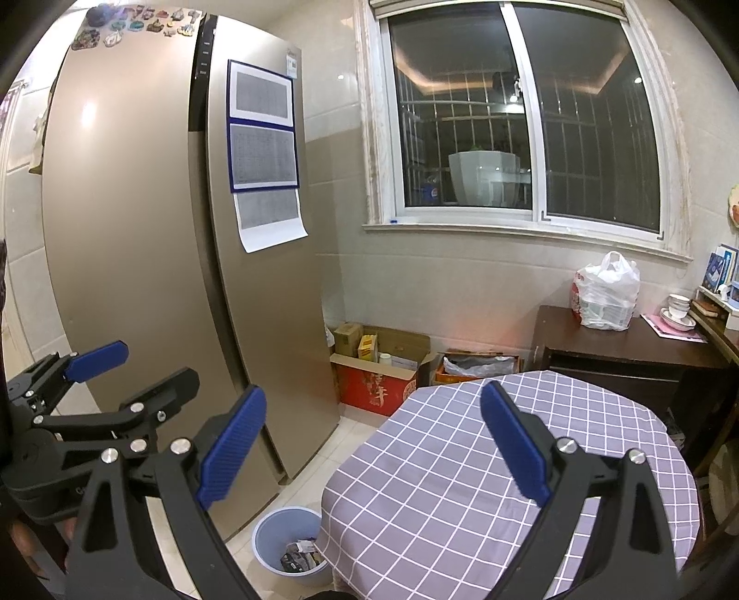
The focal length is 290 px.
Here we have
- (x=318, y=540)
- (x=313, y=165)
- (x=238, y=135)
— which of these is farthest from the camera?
(x=313, y=165)

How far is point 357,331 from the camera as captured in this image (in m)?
1.42

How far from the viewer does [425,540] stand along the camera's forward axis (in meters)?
0.24

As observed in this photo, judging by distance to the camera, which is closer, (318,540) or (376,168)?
(318,540)

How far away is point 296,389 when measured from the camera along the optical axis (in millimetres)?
1033

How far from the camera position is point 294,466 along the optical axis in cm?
103.0

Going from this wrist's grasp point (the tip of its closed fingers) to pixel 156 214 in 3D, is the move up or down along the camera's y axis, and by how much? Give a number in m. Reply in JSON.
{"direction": "up", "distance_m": 0.254}

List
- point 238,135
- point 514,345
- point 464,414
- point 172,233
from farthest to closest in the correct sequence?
point 514,345 → point 238,135 → point 172,233 → point 464,414

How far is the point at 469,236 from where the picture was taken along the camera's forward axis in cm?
112.3

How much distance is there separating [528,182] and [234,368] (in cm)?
138.5

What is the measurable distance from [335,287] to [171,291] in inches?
40.88

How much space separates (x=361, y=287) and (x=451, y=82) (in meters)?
1.18

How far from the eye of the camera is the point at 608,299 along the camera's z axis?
0.73 meters

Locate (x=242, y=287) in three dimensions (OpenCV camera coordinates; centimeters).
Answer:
(-37.2, -6.2, 75.4)

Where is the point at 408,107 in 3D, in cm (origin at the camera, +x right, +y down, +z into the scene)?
(18.7, -101.8, 116.1)

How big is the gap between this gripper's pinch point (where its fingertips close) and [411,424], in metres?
0.35

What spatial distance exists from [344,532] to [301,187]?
98.9 cm

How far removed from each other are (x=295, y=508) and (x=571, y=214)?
59.31 inches

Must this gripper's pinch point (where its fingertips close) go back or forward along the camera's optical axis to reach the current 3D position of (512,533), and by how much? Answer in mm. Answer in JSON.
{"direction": "forward", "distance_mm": 97}

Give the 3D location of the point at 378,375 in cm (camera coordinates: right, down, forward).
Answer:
(3.3, 31.1, 131.1)

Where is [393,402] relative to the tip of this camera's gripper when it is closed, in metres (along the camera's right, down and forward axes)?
(0.106, 0.424, 1.214)

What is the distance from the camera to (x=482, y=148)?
1.10 meters

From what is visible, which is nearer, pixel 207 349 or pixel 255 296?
pixel 207 349

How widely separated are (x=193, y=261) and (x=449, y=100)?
129.1 cm

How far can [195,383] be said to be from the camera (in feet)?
0.42

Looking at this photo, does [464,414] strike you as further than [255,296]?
No

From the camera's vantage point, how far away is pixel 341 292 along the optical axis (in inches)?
60.82
